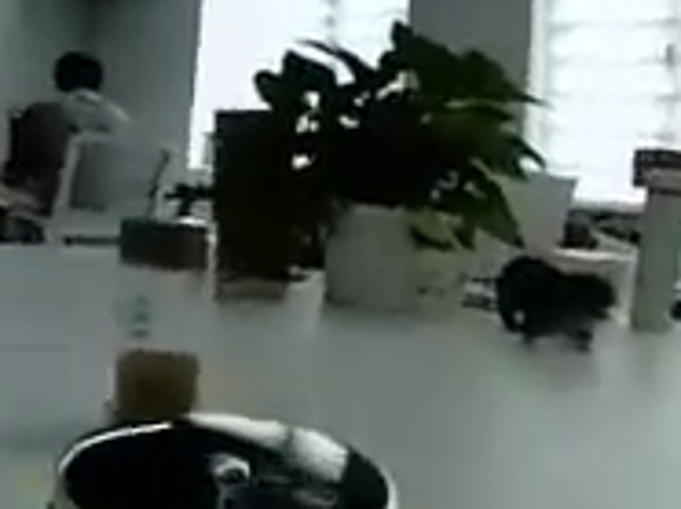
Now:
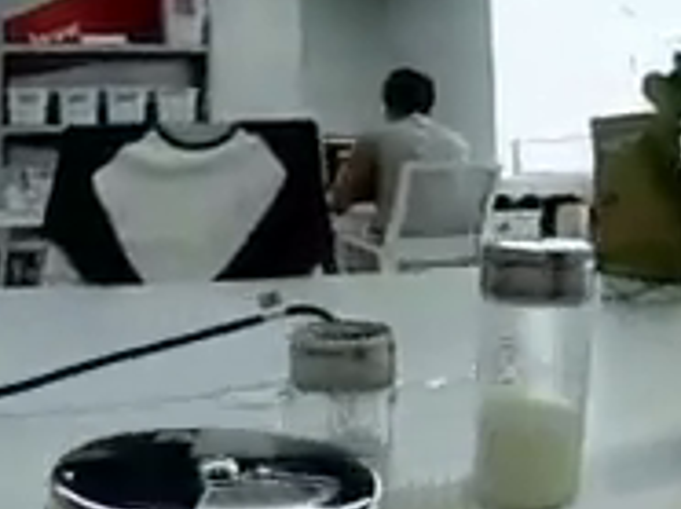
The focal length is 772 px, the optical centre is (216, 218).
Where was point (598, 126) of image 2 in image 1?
[221, 119]
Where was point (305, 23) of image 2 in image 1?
out of view
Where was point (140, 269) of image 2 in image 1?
out of view
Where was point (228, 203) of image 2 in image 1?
out of view
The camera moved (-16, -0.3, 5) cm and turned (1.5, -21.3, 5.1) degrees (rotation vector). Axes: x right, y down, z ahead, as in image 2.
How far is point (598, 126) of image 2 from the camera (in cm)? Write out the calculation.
Match in image 1: (221, 119)
Lens distortion: too large to triangulate
Depth by eye: about 110.7 cm
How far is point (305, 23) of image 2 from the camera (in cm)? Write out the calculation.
Match in image 1: out of view, so can't triangulate
Depth by eye: about 533.0 cm
